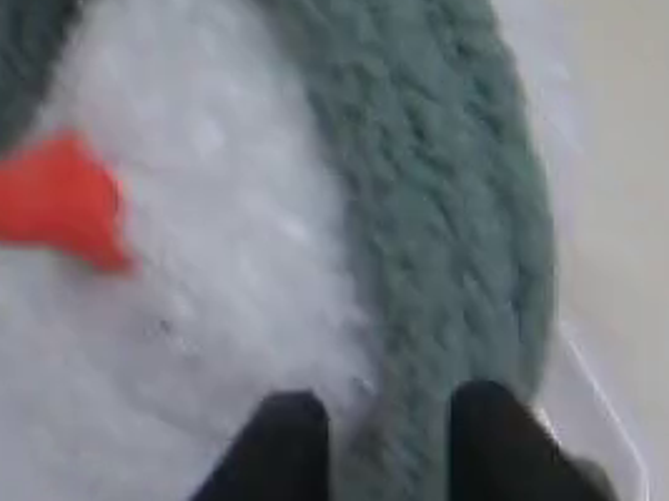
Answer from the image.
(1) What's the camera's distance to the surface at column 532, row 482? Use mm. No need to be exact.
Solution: 95 millimetres
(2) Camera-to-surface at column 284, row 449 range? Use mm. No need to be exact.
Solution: 102 millimetres
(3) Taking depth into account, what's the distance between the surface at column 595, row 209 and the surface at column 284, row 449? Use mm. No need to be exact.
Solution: 299 millimetres
